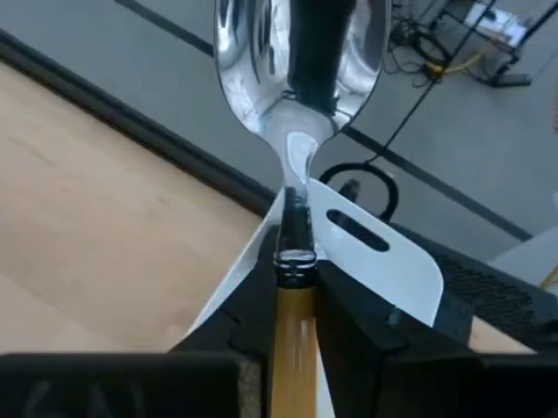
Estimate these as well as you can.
Point column 486, row 73 or the orange-handled silver spoon at column 297, row 52: which one is farther away from the camera? Return JSON. -> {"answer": "point column 486, row 73"}
Distance of point column 56, row 239 from the lens, in meters? Return JSON. -> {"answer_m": 0.28}
Which is the more faraway one, point column 517, row 71 or point column 284, row 264? Return JSON. -> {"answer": "point column 517, row 71"}
please estimate depth for point column 467, row 37
(in meters) Return JSON. -> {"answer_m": 2.39}
which one closer to camera, point column 531, row 98 or point column 244, row 384? Return JSON. -> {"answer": "point column 244, row 384"}
